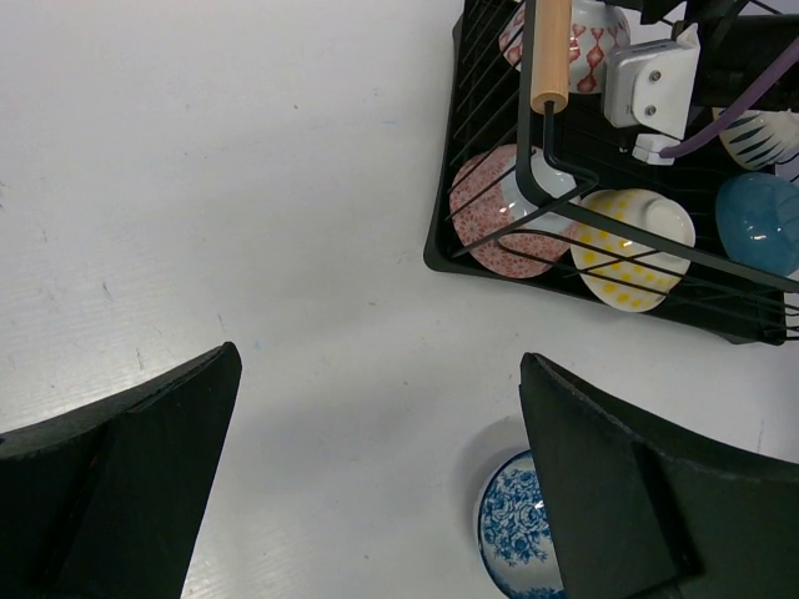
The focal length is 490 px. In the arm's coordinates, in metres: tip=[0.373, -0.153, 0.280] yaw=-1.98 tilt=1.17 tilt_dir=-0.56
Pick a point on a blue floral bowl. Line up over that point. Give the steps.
Blue floral bowl: pixel (509, 537)
Where the gripper would land: (284, 405)
Offset right in the picture ≈ 0.197 m
Offset up in the picture ≈ -0.107 m
Picture right, in the arm's axes = (cos(yaw), sin(yaw)) = (cos(-1.98), sin(-1.98)) = (-0.398, -0.917)
Picture up, in the arm's axes = (-sin(yaw), cos(yaw)) = (0.917, -0.398)
Move = offset right * picture right + offset up * picture up = 0.197 * (-0.398, -0.917) + (-0.107) * (0.917, -0.398) = (-0.177, -0.138) m
Goal = tip + move = (0.373, -0.153) + (-0.177, -0.138) = (0.196, -0.291) m
Distance to move = sqrt((-0.177)^2 + (-0.138)^2) = 0.224 m
Already lined up (within 0.02 m)? 0.224 >= 0.02, so no
